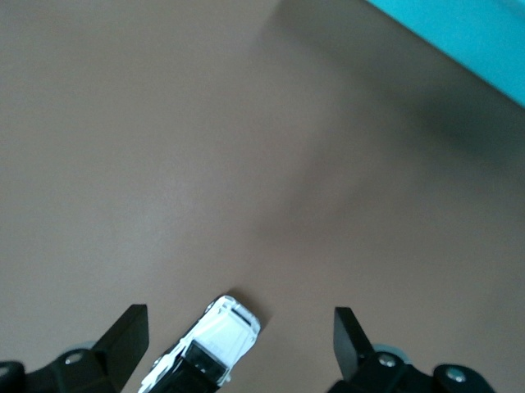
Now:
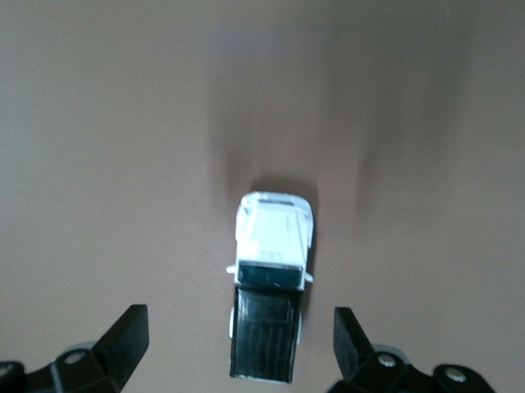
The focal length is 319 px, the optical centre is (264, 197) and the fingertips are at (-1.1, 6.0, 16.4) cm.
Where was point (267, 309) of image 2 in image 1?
[189, 384]
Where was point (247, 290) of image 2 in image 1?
[185, 363]
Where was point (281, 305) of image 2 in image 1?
[200, 388]
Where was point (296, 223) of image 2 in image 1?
[244, 339]
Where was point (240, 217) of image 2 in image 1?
[213, 310]
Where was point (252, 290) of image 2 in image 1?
[188, 365]
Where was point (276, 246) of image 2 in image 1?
[222, 344]
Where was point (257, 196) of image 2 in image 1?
[232, 304]
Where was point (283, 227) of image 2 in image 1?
[235, 336]
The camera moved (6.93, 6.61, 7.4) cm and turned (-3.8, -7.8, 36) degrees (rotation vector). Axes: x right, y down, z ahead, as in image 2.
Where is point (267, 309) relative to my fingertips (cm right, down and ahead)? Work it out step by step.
Match in image 1: (189, 384)
Lens distortion: small
Without the rotation = (189, 384) rotated by (3.8, 7.8, -36) degrees = (345, 353)
Disparity in x = 345 - 267 = 78 px
Pixels from centre = 345 - 264 = 81 px
Depth = (focal length * move right - pixels from centre * move ahead) / disparity = (319 * 6.93 - 81 * 7.4) / 78 = (2210.67 - 599.4) / 78 = 1611.27 / 78 = 20.7 cm
Right of the camera = (x - centre x) * depth / focal length = (267 - 264) * 20.7 / 319 = 0.2 cm
Down from the camera = (y - centre y) * depth / focal length = (309 - 197) * 20.7 / 319 = 7.3 cm
From the fingertips = (right, down, depth) - fingertips = (0.2, 7.3, 20.7) - (-1.1, 6.0, 16.4) = (1.3, 1.3, 4.3) cm
Would the fingertips close on that exact spot? no
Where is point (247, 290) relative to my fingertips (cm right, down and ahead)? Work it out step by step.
Match in image 1: (185, 363)
Lens distortion: small
Without the rotation = (185, 363) rotated by (3.8, 7.8, -36) degrees = (330, 339)
Disparity in x = 330 - 247 = 83 px
Pixels from centre = 330 - 264 = 66 px
Depth = (focal length * move right - pixels from centre * move ahead) / disparity = (319 * 6.93 - 66 * 7.4) / 83 = (2210.67 - 488.4) / 83 = 1722.27 / 83 = 20.8 cm
Right of the camera = (x - centre x) * depth / focal length = (247 - 264) * 20.8 / 319 = -1.1 cm
Down from the camera = (y - centre y) * depth / focal length = (290 - 197) * 20.8 / 319 = 6.1 cm
From the fingertips = (right, down, depth) - fingertips = (-1.1, 6.1, 20.8) - (-1.1, 6.0, 16.4) = (0.0, 0.1, 4.4) cm
Would the fingertips close on that exact spot? no
